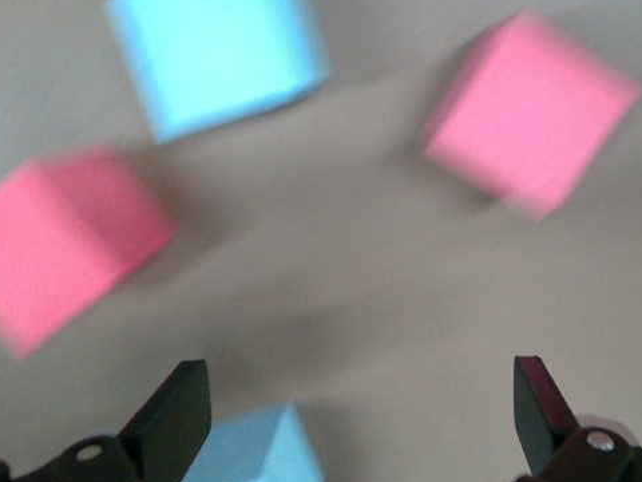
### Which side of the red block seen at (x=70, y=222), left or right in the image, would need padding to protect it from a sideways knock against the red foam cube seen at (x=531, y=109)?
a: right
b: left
a: right

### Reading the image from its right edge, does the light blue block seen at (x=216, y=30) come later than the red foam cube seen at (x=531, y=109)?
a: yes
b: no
a: yes

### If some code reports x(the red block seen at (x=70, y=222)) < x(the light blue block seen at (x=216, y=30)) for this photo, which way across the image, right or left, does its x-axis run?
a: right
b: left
a: right

